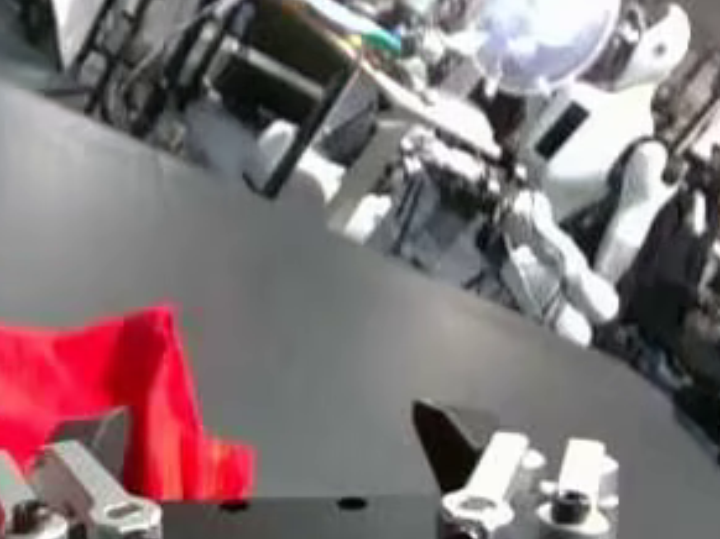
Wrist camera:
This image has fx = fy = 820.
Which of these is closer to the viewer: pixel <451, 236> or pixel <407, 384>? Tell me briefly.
In the comparison between pixel <451, 236> and pixel <407, 384>, the closer to the camera is pixel <407, 384>.
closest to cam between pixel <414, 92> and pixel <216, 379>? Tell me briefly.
Measured from the camera, the closer of pixel <414, 92> and pixel <216, 379> is pixel <216, 379>.
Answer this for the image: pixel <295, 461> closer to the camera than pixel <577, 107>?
Yes
